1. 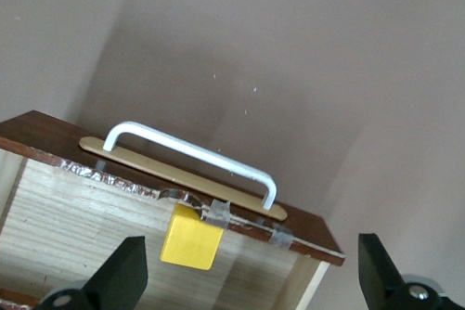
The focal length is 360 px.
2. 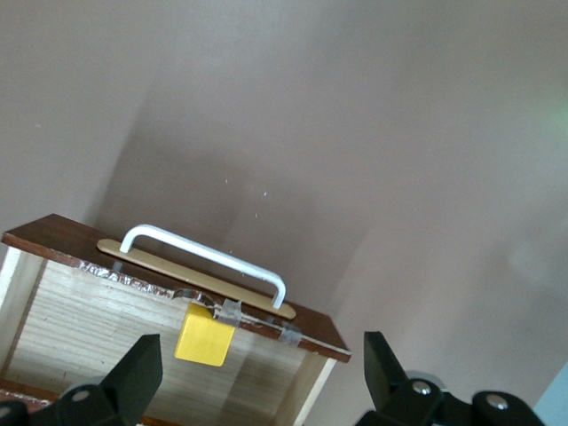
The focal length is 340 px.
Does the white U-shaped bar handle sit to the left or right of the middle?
left
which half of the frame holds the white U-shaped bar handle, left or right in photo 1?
left
